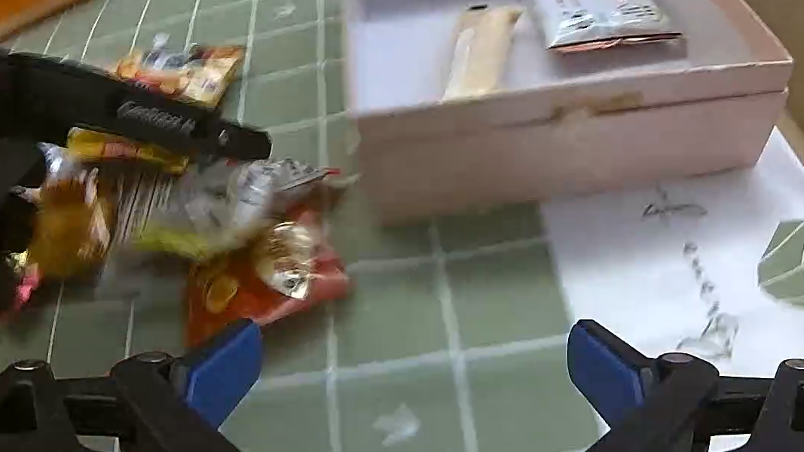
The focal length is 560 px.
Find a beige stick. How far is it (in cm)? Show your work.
Pixel: (478, 50)
Opposite edges: (453, 48), (506, 62)
Size in pixels = sqrt((506 - 453)^2 + (62 - 48)^2) = 55 px
True size ≈ 3.1 cm
Distance = focal length * true size / size in pixels = 560 * 3.1 / 55 = 31.6 cm
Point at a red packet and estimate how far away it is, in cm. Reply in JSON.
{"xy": [263, 280], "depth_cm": 22.6}
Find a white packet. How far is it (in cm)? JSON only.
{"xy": [594, 5], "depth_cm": 31.1}
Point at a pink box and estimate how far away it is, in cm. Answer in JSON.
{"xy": [557, 137], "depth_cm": 21.8}
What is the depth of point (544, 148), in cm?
22.2
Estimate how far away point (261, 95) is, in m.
0.320
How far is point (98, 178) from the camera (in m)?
0.259
